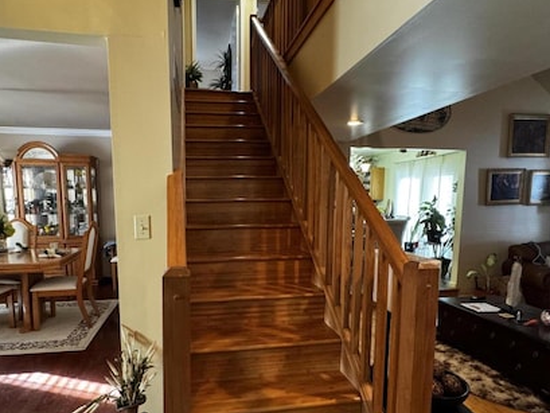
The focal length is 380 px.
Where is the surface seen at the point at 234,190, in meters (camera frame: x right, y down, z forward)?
(-0.33, -0.11, 2.98)

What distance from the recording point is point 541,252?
5102mm

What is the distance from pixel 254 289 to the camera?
2256mm

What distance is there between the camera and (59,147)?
5665 mm

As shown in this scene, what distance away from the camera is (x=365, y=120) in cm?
369

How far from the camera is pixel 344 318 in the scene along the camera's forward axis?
200 cm

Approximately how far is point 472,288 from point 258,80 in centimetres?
418

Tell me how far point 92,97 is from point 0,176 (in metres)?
2.57

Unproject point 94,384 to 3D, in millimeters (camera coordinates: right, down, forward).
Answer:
(-1292, 1271, 2522)

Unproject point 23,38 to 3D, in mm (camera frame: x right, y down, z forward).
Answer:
(-1199, -790, 1808)

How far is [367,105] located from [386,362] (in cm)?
204

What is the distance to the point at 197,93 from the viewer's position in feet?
13.5

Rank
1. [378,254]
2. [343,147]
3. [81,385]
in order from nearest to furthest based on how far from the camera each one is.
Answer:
[378,254], [81,385], [343,147]

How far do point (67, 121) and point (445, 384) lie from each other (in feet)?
17.3

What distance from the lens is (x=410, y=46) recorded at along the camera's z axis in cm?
191

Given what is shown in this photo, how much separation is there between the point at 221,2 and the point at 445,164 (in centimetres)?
449

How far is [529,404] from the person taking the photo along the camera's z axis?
2.50 m

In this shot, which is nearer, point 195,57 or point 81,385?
point 81,385

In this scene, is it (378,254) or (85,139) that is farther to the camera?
(85,139)

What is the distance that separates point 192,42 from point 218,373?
193 inches

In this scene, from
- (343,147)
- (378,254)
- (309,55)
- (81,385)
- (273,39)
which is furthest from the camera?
(343,147)

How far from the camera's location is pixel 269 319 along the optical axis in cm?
211

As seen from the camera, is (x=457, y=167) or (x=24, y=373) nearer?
(x=24, y=373)
